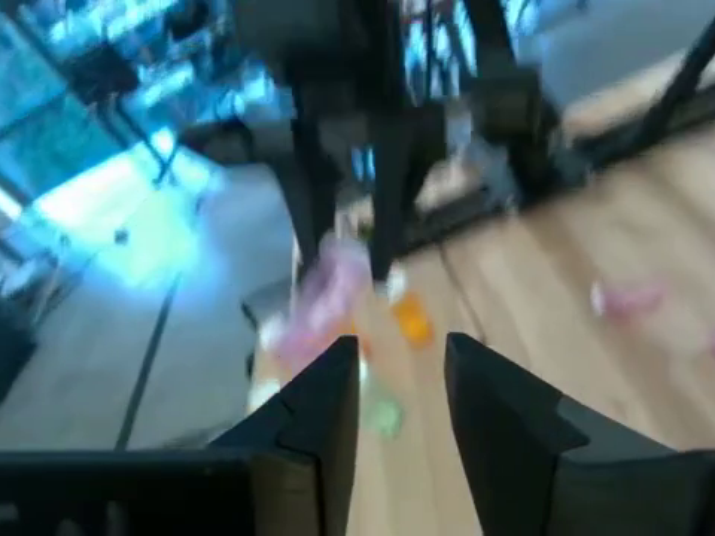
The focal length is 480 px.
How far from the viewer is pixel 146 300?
2.854 m

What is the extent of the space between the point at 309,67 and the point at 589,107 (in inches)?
26.94

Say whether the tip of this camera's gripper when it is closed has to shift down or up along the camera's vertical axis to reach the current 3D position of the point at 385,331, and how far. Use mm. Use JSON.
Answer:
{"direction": "down", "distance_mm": 33}

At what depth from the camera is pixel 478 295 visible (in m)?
0.590

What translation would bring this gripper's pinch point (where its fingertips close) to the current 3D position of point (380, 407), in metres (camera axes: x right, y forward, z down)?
(0.007, 0.244, 0.082)

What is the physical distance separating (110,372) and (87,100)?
2.689 m

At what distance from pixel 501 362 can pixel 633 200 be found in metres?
0.596

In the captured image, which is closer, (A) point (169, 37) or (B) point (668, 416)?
(B) point (668, 416)

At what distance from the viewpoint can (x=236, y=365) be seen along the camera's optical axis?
2.047m

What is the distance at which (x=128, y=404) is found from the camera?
7.203 feet

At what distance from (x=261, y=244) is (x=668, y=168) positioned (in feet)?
7.523

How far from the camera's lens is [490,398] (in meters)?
0.077

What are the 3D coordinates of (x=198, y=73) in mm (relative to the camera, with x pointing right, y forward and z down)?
(-1351, 4093, -1650)

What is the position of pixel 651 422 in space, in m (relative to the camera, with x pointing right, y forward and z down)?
(0.248, 0.403, 0.130)

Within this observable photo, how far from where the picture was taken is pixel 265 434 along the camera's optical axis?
63 millimetres

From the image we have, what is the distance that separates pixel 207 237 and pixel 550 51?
2.328 m

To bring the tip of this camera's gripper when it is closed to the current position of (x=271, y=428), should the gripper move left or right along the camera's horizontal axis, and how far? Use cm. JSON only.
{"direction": "left", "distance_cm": 2.1}

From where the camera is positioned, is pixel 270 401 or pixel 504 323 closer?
pixel 270 401

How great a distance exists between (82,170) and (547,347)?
472.2 cm

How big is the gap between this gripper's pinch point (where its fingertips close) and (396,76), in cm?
15.9

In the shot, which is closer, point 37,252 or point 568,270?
point 568,270

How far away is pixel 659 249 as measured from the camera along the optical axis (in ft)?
1.707

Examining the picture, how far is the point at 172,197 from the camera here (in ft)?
12.598

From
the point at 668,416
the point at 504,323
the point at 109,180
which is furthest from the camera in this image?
the point at 109,180

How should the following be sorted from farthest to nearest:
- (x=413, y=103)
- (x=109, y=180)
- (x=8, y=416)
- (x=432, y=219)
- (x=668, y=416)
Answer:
(x=109, y=180)
(x=8, y=416)
(x=432, y=219)
(x=668, y=416)
(x=413, y=103)

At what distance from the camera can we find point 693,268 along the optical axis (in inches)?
19.14

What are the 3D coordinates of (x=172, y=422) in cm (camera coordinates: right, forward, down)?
(-76.7, 197.6, 63.7)
